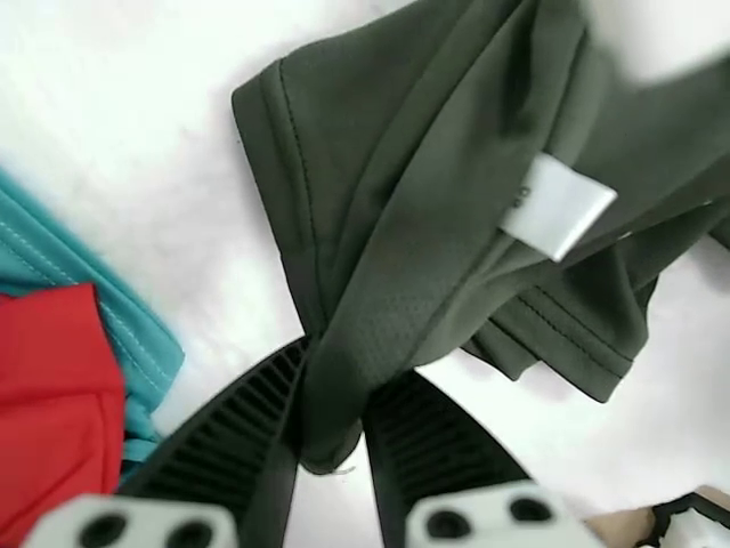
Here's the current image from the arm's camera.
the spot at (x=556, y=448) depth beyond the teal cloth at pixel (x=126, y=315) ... 3.1 cm
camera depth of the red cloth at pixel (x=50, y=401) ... 16.2 cm
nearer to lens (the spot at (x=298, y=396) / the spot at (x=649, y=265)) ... the spot at (x=298, y=396)
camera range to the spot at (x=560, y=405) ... 20.4 cm
